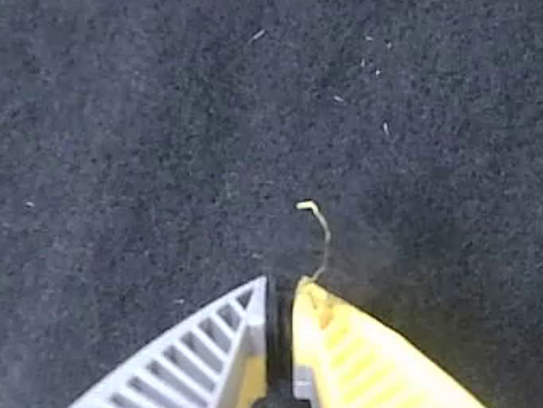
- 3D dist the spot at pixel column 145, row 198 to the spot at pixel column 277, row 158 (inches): 1
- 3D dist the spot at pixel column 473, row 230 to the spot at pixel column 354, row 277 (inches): 1
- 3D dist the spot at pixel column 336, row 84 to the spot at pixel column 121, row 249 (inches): 2
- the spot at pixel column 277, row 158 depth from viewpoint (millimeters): 143
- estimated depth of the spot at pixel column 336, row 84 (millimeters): 143
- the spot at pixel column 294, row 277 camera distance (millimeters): 141
